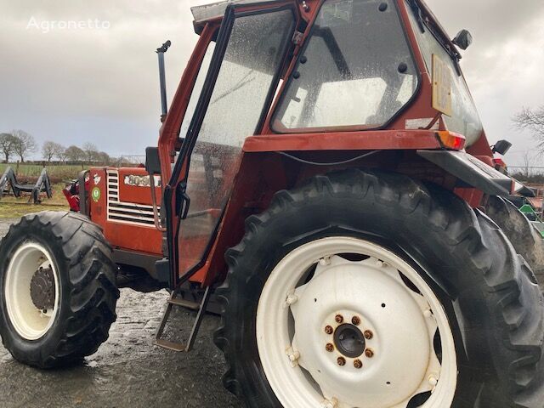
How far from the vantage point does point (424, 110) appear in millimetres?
2010

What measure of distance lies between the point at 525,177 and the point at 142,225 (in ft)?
58.9

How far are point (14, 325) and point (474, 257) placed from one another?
10.5 feet

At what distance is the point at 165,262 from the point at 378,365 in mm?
1401

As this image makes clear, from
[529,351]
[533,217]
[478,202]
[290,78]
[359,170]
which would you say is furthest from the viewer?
[533,217]

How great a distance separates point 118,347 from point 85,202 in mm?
1304

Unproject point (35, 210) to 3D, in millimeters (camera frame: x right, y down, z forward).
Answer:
(-8102, 218, 15328)

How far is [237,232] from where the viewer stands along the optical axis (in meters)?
2.69

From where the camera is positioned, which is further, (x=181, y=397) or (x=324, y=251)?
(x=181, y=397)

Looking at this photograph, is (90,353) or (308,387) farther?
(90,353)

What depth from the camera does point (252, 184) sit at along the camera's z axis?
8.38ft

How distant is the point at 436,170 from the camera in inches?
86.6

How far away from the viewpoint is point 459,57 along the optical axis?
3418mm

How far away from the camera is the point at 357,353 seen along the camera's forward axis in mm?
2041

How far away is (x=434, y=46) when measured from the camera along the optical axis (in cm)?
279

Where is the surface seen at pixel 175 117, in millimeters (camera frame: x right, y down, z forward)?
(-602, -539, 2797)

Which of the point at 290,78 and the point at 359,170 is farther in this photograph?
the point at 290,78

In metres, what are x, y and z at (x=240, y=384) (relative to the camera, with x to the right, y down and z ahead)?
(-0.16, 0.91, 2.26)

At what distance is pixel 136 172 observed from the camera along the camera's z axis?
3645mm

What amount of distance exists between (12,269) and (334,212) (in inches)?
106

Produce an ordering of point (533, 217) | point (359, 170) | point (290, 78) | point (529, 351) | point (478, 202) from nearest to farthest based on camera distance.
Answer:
1. point (529, 351)
2. point (359, 170)
3. point (290, 78)
4. point (478, 202)
5. point (533, 217)

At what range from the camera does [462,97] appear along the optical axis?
322cm

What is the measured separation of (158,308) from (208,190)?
8.17ft
